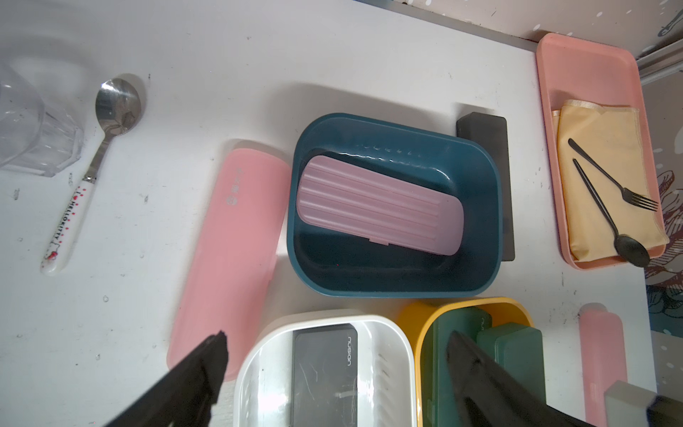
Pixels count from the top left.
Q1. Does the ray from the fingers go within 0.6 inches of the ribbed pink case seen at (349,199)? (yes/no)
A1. no

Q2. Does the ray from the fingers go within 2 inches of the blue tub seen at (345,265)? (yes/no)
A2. no

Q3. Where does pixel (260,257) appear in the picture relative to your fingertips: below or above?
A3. above

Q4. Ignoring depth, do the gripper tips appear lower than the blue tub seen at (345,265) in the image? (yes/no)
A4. yes

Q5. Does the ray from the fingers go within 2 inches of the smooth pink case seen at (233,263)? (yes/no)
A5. no

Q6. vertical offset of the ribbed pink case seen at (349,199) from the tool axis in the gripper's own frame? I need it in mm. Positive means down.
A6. 26

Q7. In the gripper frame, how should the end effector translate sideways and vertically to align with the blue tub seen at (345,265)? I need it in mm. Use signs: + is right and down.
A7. [9, 99]

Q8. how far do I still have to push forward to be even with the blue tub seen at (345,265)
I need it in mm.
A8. 165

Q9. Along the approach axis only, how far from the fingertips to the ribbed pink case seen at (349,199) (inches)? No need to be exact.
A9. 7

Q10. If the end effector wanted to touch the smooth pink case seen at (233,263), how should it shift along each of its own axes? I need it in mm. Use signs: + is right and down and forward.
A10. [-106, 69, 133]

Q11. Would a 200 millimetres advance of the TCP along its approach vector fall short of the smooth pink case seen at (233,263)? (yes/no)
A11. no

